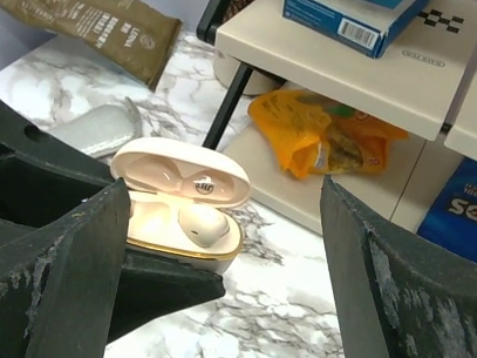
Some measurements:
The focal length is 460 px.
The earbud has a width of 1.7cm.
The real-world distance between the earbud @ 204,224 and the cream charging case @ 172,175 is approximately 2.4cm.
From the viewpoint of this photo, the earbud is 16.1cm away.
